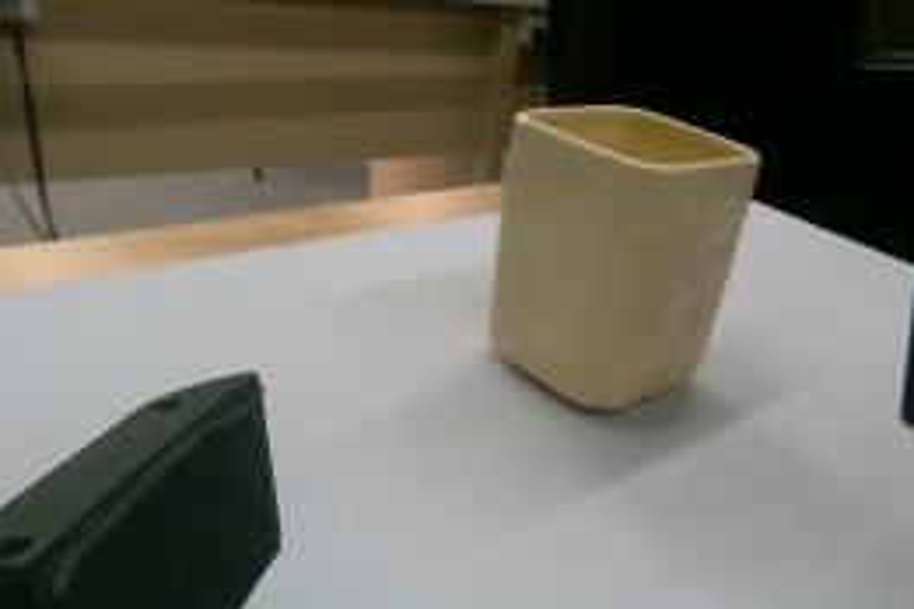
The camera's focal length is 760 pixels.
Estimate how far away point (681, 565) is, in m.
0.264
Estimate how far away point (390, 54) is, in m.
1.694
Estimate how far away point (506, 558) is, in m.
0.253
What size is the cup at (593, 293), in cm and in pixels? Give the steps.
Actual size ≈ 13.9 cm
Opposite edges: (564, 397), (646, 111)
Size in the image = √((646 − 564)² + (397 − 111)²) = 298 px
